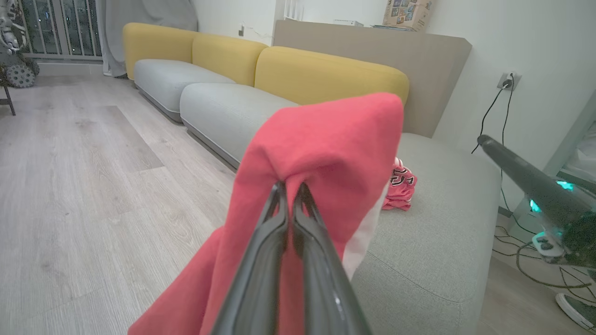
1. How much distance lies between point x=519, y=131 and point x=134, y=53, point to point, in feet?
Around 10.6 ft.
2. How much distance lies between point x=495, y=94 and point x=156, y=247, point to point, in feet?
Around 6.0 ft.
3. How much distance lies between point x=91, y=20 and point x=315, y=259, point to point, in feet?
Around 13.2 ft.
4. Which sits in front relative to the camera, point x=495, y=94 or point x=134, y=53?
Closer: point x=495, y=94
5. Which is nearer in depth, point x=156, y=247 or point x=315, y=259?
Point x=315, y=259 is the nearer one.
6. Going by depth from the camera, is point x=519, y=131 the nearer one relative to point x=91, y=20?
Yes.
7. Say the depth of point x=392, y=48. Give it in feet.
Point x=392, y=48 sits about 4.6 ft away.
